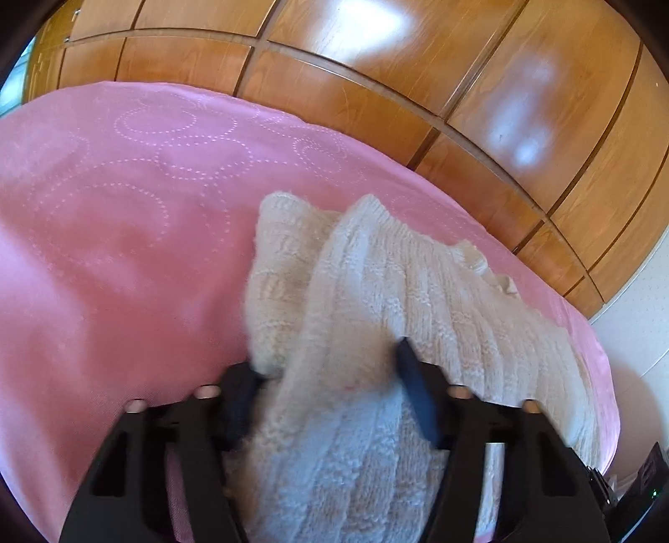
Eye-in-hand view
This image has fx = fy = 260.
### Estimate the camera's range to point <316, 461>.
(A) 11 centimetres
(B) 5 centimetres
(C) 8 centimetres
(C)

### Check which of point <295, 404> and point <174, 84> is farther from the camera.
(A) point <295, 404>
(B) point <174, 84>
(B)

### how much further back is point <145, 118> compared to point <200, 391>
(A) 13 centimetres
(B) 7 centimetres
(A)

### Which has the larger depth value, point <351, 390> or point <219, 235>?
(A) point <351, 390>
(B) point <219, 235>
(B)

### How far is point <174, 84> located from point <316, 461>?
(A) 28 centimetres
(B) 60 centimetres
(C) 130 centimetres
(B)

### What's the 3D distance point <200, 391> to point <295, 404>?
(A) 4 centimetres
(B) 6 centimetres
(A)

